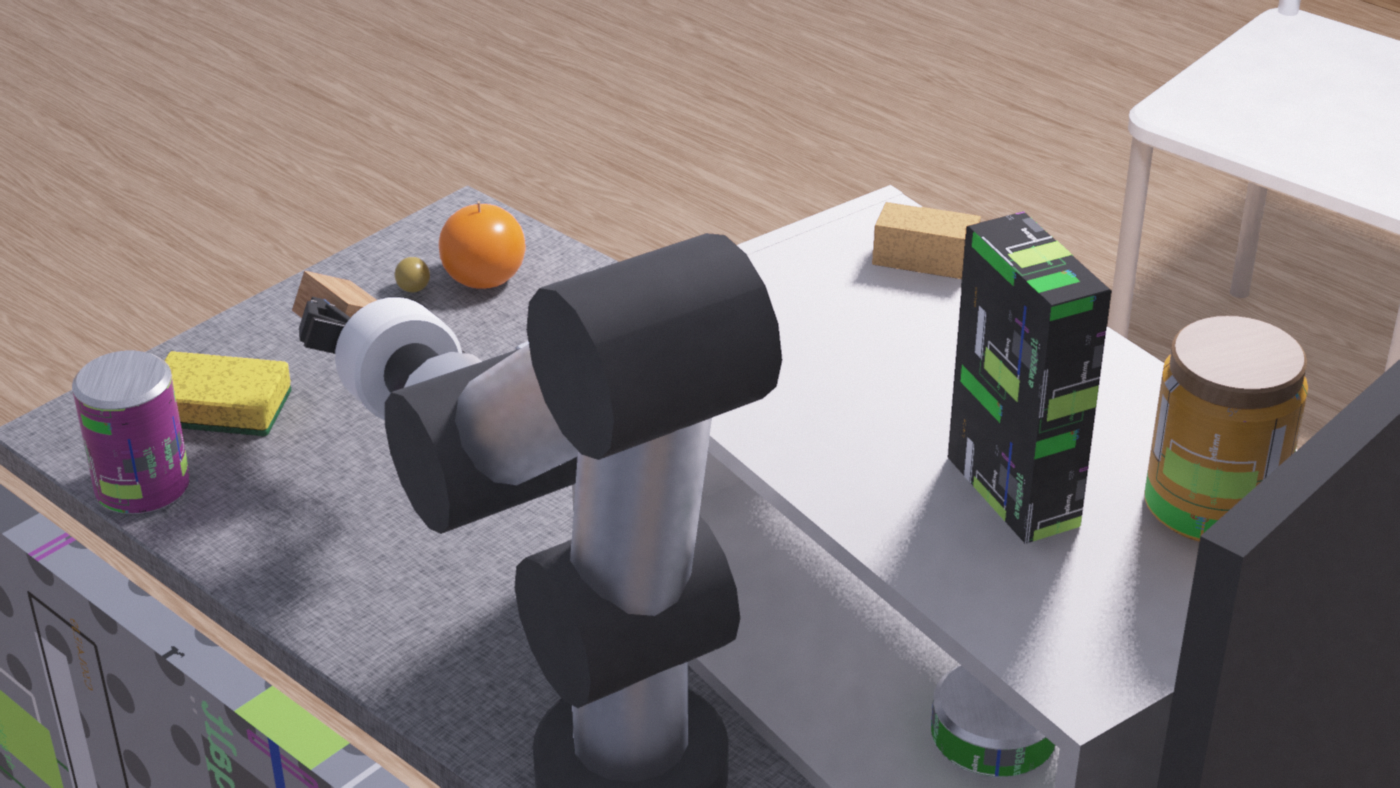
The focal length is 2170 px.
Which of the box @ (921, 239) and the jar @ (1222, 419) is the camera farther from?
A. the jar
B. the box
B.
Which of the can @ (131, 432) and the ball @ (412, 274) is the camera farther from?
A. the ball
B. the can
A.
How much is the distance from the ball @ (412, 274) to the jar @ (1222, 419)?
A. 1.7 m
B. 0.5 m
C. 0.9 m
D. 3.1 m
C.
